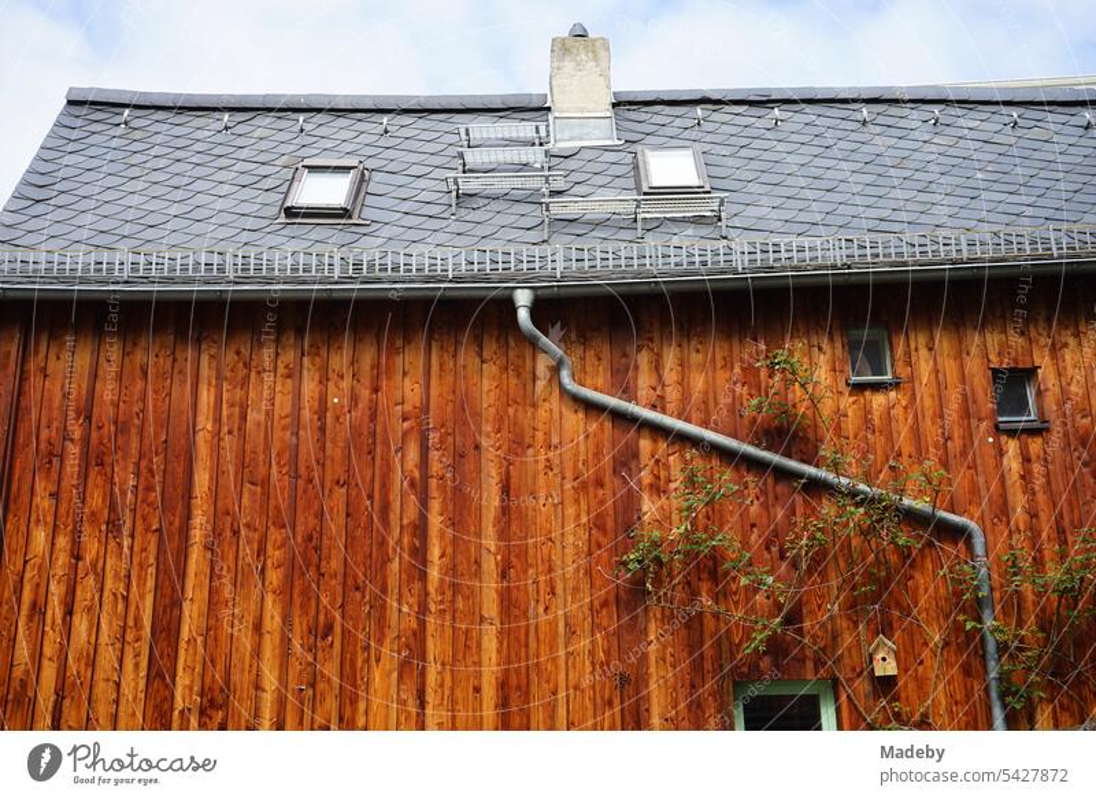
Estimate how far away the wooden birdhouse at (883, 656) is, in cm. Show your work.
Endpoints: (881, 635), (885, 677)
Physical size ≈ 29.9 cm
Size in pixels = √((885 − 881)² + (677 − 635)²) = 42 px
Focal length ≈ 1020 px
Distance from the camera = focal length × physical size ÷ size in pixels = 1020 × 29.9 ÷ 42 = 726.1 cm
